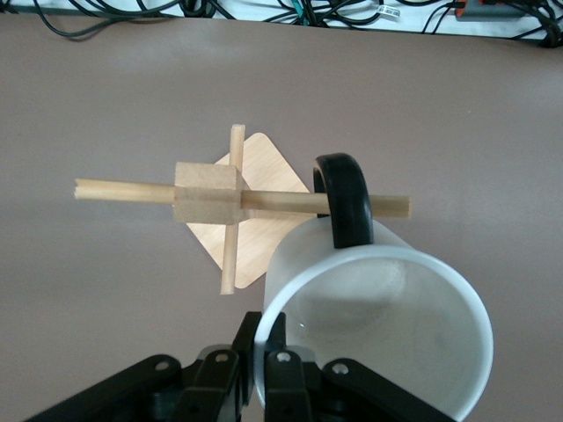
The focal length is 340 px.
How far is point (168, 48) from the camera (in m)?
0.476
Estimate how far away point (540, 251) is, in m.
0.496
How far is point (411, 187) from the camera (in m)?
0.488
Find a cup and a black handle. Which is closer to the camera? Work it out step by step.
Cup: pixel (364, 298), depth ≈ 20.8 cm
Black handle: pixel (337, 173), depth ≈ 12.7 cm
Depths: 12.7 < 20.8
Closer: black handle
